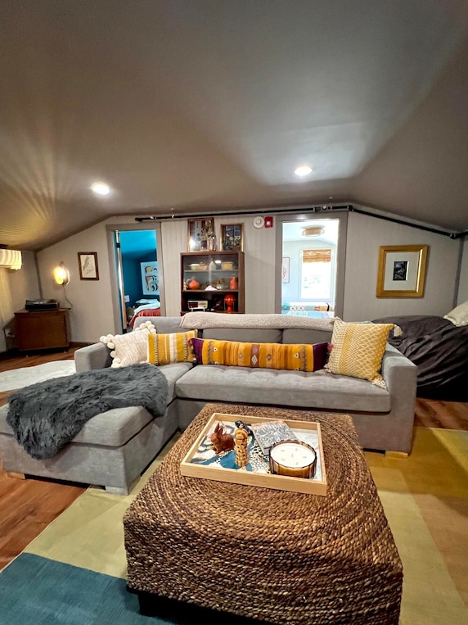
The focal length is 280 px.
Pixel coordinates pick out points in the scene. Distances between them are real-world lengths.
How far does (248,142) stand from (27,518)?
9.65ft

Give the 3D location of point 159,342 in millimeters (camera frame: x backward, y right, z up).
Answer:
(-2478, -649, -270)

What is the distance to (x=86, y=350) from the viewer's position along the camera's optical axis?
91.1 inches

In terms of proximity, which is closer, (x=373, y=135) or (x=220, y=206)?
(x=373, y=135)

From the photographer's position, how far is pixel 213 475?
108 cm

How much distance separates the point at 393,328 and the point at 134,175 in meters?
3.01

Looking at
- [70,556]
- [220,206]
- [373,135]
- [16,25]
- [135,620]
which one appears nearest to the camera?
[135,620]

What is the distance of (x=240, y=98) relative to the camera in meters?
1.92

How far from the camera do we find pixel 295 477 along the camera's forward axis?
102cm

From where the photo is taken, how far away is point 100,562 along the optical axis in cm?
120

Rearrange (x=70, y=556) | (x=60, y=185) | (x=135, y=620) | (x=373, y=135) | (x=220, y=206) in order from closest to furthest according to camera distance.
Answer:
(x=135, y=620) → (x=70, y=556) → (x=373, y=135) → (x=60, y=185) → (x=220, y=206)

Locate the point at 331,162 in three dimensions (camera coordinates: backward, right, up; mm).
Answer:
(-2679, 926, 1402)

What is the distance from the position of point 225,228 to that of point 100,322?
274 cm

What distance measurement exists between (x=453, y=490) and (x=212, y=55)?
279cm

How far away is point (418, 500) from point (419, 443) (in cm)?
61

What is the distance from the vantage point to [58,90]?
195cm

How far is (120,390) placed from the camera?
70.7 inches

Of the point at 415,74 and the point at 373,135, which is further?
the point at 373,135

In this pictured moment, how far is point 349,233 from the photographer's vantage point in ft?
12.7

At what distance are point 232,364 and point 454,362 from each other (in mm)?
2234

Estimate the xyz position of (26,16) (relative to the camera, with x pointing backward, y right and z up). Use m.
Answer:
(-1.48, -1.01, 1.45)

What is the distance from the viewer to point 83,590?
1091 mm
